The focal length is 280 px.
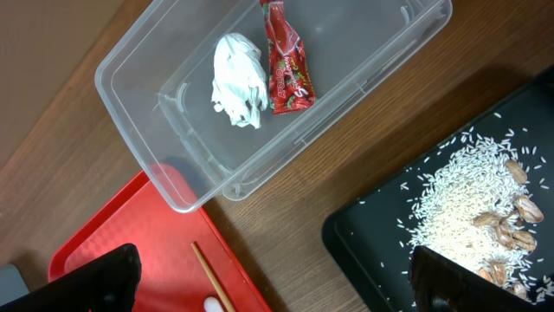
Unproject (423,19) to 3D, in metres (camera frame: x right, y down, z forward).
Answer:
(0.119, -0.108, 0.221)

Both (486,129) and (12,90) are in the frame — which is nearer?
(486,129)

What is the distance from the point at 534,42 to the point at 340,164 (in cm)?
21.3

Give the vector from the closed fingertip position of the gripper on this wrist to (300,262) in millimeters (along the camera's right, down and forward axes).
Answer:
(31, 90, 233)

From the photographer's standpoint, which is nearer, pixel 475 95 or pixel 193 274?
pixel 475 95

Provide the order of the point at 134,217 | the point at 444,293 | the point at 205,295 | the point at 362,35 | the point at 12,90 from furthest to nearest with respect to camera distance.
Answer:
the point at 12,90
the point at 134,217
the point at 205,295
the point at 362,35
the point at 444,293

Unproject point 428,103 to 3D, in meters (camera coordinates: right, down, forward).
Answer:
(0.160, -0.053, 0.288)

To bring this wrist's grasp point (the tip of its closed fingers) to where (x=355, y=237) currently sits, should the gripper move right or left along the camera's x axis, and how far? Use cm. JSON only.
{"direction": "right", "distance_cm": 8.9}

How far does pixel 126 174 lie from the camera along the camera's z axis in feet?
1.329

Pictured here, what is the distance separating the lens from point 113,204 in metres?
0.399

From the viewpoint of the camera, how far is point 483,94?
10.78 inches

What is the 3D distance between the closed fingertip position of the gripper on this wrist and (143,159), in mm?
220

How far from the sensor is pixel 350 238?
0.310m

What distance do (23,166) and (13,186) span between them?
0.143ft

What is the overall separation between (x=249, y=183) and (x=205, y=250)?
0.352 feet

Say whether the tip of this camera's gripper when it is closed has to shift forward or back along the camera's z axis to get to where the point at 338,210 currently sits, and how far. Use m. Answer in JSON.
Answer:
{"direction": "forward", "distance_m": 0.218}

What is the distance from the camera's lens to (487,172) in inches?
10.64

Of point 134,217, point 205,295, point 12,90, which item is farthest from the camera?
point 12,90

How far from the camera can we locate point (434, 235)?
284 mm

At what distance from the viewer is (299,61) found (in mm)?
309

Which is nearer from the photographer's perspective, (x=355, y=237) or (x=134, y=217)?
(x=355, y=237)

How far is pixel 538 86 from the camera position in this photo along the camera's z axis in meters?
0.258

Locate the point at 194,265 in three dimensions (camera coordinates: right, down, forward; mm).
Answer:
(-105, 145, 367)

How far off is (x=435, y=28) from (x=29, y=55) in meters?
0.603

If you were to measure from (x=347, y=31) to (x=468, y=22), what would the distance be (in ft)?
0.385

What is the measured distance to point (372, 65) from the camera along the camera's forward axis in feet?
0.724

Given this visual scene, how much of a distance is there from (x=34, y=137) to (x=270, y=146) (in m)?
0.461
